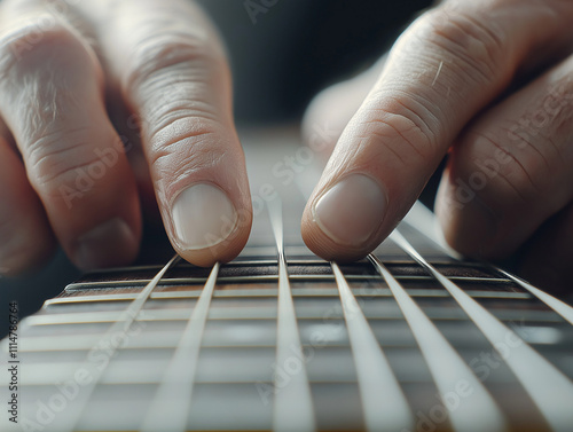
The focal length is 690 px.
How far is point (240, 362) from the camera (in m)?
0.08
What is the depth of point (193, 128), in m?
0.11
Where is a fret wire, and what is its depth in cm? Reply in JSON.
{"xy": [261, 277], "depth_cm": 10.2}
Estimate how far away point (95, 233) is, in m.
0.12
